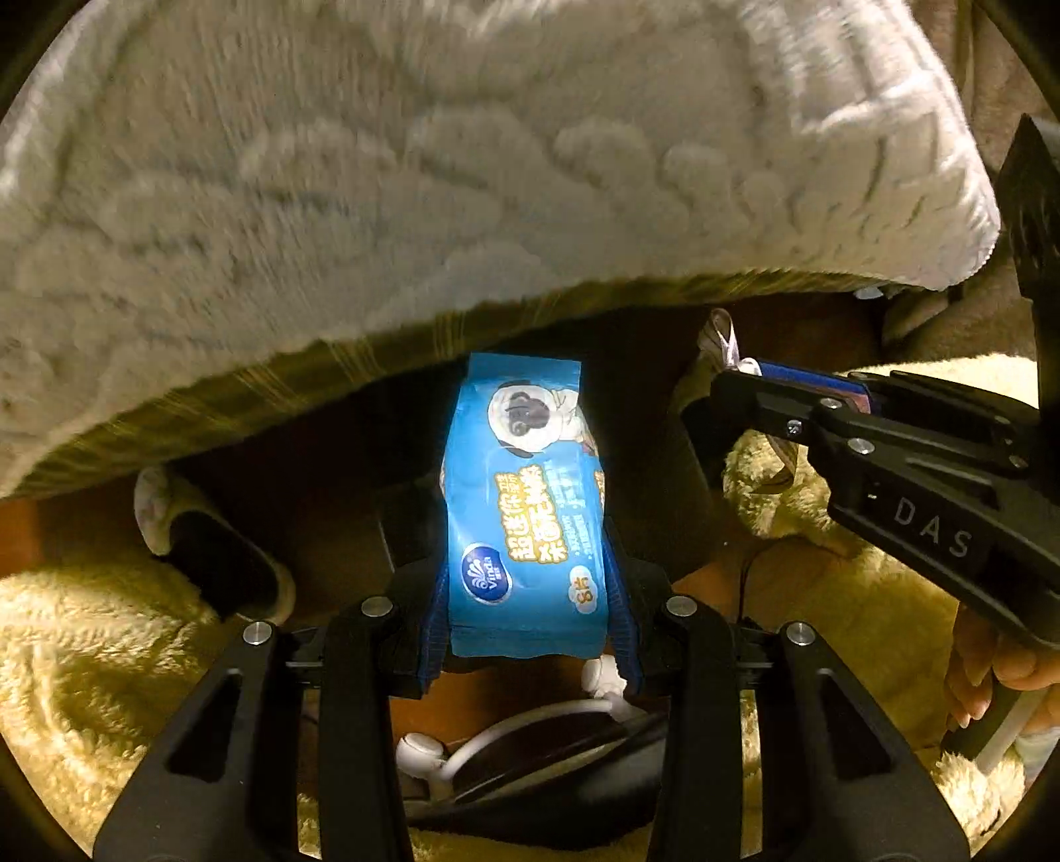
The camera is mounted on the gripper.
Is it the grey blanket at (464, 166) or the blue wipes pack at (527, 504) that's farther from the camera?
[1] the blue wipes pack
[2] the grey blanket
[1] the blue wipes pack
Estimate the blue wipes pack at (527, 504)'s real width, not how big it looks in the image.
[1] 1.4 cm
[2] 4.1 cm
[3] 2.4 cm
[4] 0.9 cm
[2] 4.1 cm
